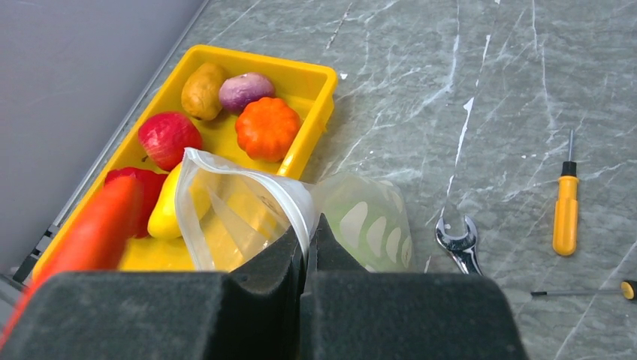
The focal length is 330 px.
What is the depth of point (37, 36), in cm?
44.6
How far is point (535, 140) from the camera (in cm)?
37.2
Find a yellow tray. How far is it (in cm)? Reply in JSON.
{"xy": [303, 82], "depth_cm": 43.2}
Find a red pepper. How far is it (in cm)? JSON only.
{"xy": [151, 179], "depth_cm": 40.4}
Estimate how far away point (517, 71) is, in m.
0.416
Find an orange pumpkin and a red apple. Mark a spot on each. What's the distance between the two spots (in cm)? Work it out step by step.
Orange pumpkin: at (268, 121), depth ≈ 39.1 cm
Red apple: at (169, 134), depth ≈ 40.8 cm
Difference in the image plane ≈ 12.8 cm
Depth difference = 40.8 - 39.1 = 1.7 cm
Straight-line distance = sqrt(difference in the image plane^2 + depth difference^2) = sqrt(12.8^2 + 1.7^2) = 12.9 cm
